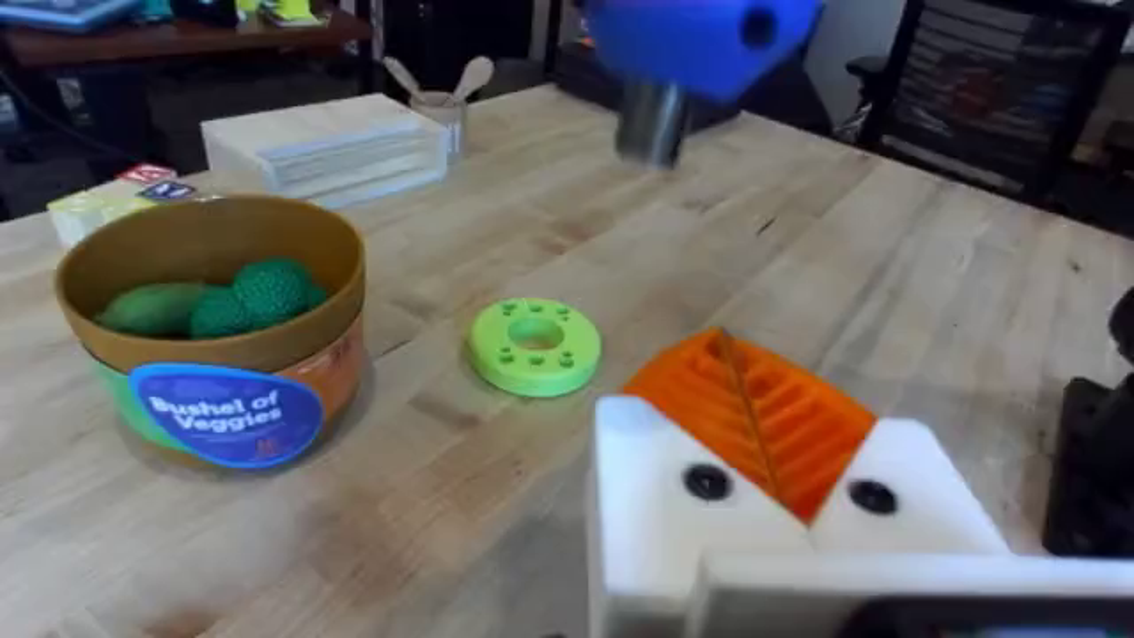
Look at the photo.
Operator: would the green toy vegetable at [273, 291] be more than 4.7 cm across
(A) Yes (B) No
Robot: B
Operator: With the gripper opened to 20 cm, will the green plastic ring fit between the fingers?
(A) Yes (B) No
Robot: A
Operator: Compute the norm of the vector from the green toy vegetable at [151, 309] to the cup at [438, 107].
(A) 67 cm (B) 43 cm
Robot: B
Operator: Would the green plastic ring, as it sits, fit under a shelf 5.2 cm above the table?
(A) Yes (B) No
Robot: A
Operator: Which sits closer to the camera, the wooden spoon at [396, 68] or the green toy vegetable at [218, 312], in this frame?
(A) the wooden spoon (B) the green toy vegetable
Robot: B
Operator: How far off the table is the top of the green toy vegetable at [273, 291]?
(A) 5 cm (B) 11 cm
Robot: B
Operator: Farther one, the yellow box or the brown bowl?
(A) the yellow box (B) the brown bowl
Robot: A
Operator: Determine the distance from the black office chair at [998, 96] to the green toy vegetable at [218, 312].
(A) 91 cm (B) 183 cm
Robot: B
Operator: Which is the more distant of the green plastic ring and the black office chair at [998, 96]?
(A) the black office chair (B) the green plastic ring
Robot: A
